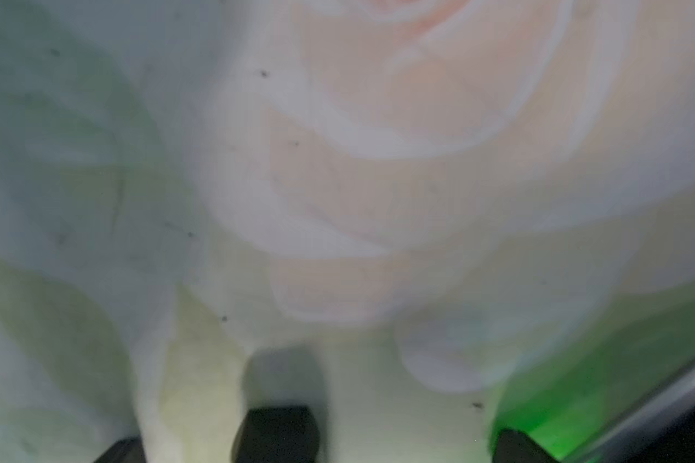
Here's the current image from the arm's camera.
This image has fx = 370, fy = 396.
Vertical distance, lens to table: 7.2 cm
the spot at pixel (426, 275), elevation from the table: 0.0 cm
